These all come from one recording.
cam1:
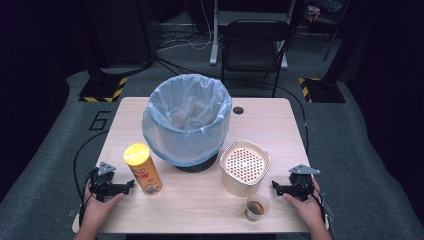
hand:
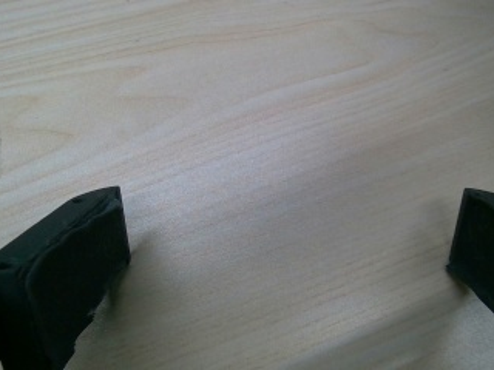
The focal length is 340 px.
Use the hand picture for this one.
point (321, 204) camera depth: 4.2 in.
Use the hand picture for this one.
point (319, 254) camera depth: 4.0 in.
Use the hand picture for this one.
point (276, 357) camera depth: 3.5 in.
